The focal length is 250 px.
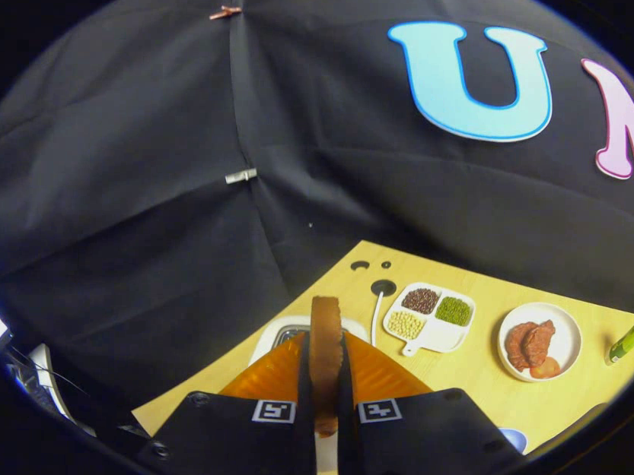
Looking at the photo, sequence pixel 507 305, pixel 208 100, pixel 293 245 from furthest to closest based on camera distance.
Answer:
pixel 293 245 > pixel 208 100 > pixel 507 305

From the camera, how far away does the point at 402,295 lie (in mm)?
468

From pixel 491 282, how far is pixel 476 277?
4.0 cm

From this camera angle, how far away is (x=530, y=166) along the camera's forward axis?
1.111 ft

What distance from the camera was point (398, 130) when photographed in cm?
49.0

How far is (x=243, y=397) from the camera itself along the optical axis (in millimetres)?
73

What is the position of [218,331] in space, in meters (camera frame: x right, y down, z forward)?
(-0.362, 0.393, 0.804)

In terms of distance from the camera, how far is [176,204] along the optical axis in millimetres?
613

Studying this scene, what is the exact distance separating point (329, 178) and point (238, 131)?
13.16 inches

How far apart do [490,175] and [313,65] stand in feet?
1.745

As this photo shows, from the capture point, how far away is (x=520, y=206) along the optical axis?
0.395m

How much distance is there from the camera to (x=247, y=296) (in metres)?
0.867

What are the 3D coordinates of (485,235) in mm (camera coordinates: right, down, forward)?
(389, -4, 486)

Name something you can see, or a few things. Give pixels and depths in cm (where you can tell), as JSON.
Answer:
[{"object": "white cable", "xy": [375, 316]}, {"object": "white toaster", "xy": [283, 334], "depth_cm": 26.3}, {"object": "blue rimmed dish", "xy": [516, 438]}, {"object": "pale wooden table", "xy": [481, 387], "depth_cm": 25.6}, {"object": "round white plate", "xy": [560, 334]}, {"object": "white divided tray", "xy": [436, 334], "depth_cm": 36.7}]

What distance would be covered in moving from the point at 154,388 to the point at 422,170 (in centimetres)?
119.5

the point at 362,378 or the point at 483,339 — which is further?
the point at 483,339

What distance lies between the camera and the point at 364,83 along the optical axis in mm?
466

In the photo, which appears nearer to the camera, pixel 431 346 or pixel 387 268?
pixel 431 346
